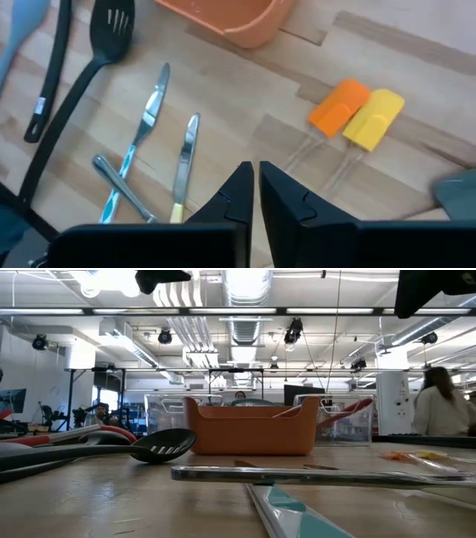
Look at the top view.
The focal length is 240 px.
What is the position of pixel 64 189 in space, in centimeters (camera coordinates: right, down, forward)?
(-24.0, 8.0, 33.4)

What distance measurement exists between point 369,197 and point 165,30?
0.300 meters

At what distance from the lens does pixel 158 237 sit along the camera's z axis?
0.110 ft

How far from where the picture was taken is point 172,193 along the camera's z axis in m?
0.292

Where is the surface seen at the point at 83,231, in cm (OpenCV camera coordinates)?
(-2.1, 1.4, 3.3)

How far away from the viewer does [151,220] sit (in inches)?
11.36

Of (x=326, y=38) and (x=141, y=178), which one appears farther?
(x=141, y=178)

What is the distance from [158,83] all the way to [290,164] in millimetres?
188

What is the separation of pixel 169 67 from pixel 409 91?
0.263 meters

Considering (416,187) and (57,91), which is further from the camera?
(57,91)

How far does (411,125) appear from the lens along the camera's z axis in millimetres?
228

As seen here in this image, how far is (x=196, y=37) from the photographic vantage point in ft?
0.957

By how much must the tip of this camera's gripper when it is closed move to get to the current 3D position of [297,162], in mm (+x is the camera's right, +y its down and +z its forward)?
(53, 13, 146)

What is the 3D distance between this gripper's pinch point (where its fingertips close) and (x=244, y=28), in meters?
0.132

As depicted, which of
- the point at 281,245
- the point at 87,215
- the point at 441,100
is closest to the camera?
the point at 281,245

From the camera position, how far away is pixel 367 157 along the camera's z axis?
0.237 meters

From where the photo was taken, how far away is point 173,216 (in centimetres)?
28.5

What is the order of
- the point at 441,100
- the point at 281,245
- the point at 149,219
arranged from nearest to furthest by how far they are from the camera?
the point at 281,245
the point at 441,100
the point at 149,219

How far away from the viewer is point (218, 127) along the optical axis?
11.04 inches

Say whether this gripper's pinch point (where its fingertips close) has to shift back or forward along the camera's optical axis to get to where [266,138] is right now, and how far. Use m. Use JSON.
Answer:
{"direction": "forward", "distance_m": 0.156}

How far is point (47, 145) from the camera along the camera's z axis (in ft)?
1.049

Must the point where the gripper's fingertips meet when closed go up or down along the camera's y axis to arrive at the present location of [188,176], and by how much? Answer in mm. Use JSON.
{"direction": "down", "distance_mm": 34}

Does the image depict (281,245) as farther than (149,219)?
No

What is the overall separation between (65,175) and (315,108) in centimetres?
34.3

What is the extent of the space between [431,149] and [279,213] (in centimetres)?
22.3

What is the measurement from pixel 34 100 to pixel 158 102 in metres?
0.210

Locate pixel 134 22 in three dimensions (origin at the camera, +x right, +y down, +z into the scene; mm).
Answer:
(-133, -144, 314)
